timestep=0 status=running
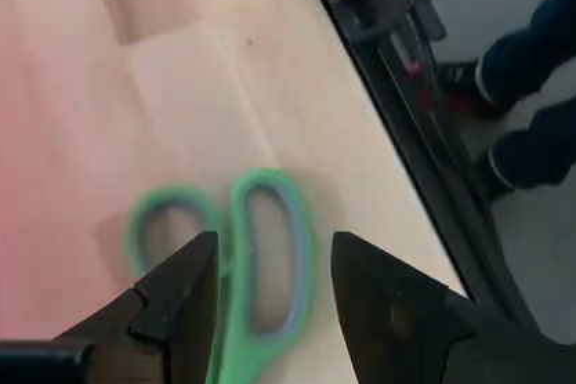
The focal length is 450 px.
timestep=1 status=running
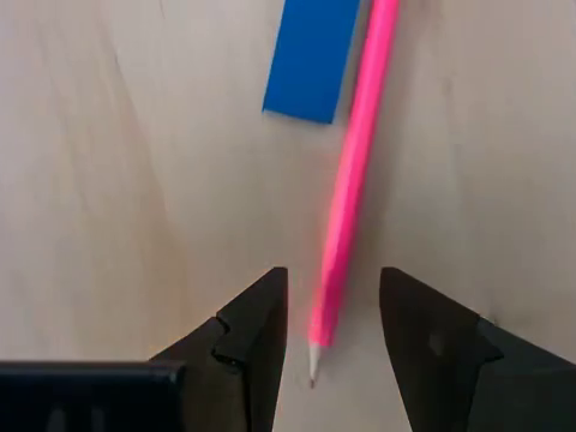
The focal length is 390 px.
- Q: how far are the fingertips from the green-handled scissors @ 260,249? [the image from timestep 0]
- Around 0.083m.
